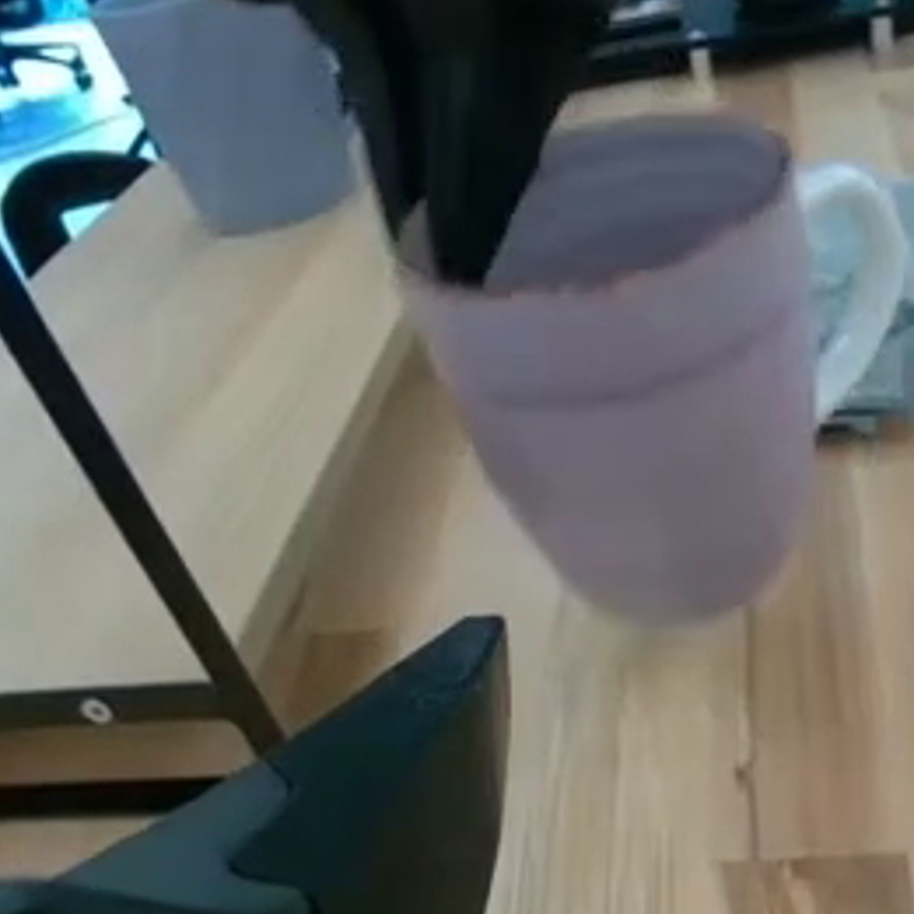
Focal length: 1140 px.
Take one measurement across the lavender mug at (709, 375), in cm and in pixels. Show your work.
True span: about 11.0 cm
Opposite edges: (585, 127), (792, 540)
Span in the image = sqrt((792 - 585)^2 + (540 - 127)^2) = 462 px
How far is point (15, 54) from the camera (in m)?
4.414
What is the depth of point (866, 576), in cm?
31.4
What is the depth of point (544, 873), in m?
0.256
